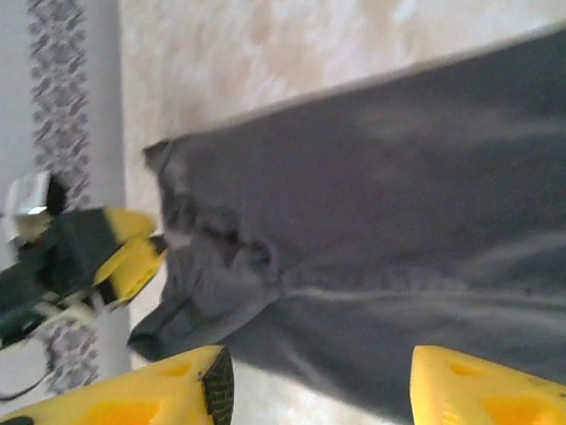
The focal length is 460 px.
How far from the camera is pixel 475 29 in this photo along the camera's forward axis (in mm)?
230

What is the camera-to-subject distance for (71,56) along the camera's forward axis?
67.4cm

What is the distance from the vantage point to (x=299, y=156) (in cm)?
34.7

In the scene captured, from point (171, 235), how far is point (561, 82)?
402 millimetres

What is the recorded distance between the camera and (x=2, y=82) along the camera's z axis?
631 mm

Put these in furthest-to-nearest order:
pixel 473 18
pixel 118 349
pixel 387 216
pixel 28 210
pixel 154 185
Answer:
1. pixel 118 349
2. pixel 154 185
3. pixel 28 210
4. pixel 387 216
5. pixel 473 18

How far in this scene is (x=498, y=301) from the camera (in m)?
0.233

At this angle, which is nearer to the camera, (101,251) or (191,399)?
(191,399)

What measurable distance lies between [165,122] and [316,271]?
1.028ft

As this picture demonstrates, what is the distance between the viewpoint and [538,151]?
8.21 inches

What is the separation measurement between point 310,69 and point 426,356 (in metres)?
0.286

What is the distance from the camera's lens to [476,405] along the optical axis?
6.6 centimetres

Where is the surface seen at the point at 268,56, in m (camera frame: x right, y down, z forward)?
(-0.012, -0.128, 0.377)

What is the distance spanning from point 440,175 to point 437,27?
0.083 meters

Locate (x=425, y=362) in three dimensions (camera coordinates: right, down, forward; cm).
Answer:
(2.6, 2.7, 8.2)

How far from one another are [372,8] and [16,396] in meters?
0.696

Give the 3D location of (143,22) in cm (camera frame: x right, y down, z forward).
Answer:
(-17.7, -24.1, 58.8)

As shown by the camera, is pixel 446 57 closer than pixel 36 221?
Yes

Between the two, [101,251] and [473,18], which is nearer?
[473,18]

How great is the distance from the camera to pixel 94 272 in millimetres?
361

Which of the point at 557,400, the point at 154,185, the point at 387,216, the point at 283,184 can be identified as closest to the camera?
the point at 557,400

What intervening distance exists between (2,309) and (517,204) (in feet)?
1.155

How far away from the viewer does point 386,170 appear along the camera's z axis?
285 millimetres
